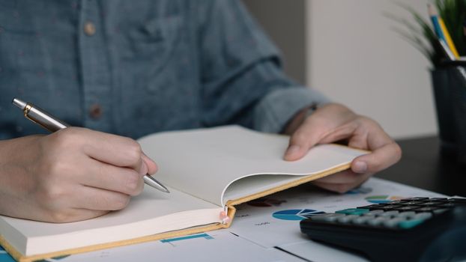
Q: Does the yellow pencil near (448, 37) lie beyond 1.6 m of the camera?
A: No.
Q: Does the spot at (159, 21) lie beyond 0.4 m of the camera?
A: Yes.
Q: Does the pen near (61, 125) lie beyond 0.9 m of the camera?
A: No.
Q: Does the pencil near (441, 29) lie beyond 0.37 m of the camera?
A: Yes.
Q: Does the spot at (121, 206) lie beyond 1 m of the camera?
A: No.
